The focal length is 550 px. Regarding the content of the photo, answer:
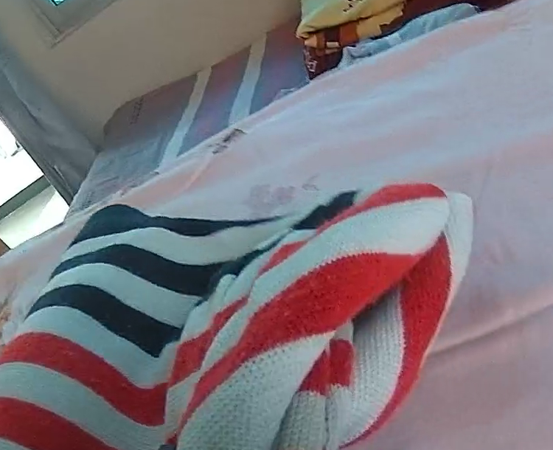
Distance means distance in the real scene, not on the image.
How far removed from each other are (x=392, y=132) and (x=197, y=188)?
0.16 meters

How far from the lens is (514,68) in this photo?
1.060ft

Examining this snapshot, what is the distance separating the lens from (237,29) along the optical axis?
1.80 metres

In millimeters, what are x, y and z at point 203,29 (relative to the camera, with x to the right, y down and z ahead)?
(-239, -681, 1809)

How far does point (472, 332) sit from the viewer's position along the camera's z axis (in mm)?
201

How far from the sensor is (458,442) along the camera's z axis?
0.551ft

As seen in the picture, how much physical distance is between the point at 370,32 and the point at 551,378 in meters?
1.08

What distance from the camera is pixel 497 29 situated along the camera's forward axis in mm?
370

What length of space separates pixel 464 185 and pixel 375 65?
0.624 ft

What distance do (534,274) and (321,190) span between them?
15.4 centimetres

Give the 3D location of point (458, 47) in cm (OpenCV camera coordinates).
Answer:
(13.3, -13.5, 37.8)

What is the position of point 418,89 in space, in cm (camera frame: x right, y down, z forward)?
(9.6, -9.5, 36.2)

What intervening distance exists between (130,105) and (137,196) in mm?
1580

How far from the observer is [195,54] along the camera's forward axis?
185.9 centimetres

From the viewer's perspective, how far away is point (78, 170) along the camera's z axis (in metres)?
1.99

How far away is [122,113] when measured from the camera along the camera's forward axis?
1.93 metres

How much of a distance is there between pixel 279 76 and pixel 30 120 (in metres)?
1.04

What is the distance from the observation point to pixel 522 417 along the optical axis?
0.17 metres
